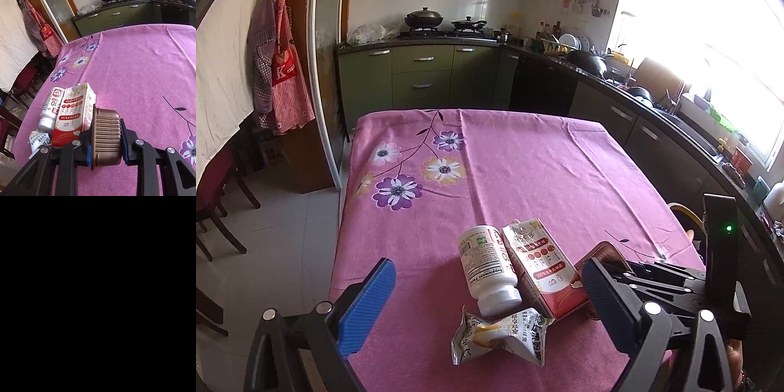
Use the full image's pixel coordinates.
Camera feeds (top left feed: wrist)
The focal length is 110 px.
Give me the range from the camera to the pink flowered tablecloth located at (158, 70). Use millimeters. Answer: about 187 mm
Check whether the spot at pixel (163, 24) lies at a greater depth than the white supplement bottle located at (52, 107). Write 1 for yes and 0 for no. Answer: 1
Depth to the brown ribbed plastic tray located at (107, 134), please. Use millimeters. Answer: about 89 mm
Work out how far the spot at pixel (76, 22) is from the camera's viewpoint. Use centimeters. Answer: about 135.1 cm
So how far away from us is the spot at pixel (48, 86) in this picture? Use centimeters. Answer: about 31.3 cm
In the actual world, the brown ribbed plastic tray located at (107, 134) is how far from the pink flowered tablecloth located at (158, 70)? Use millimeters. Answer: about 176 mm
